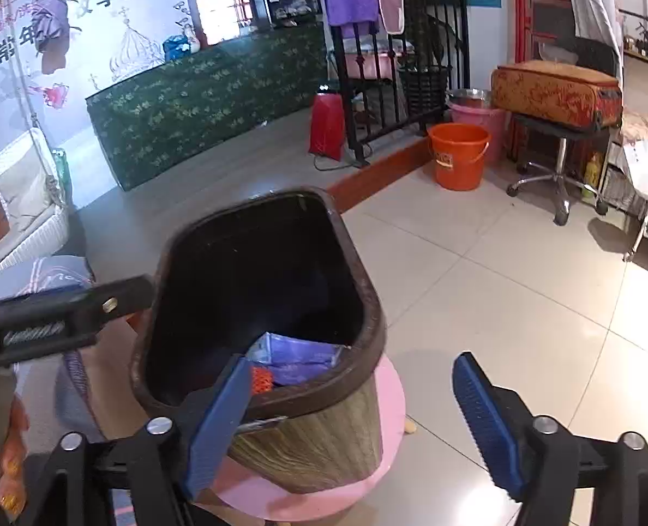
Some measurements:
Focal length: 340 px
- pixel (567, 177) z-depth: 118.4 cm
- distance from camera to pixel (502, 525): 47.2 cm
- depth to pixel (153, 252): 128.4 cm
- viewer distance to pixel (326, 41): 235.2 cm
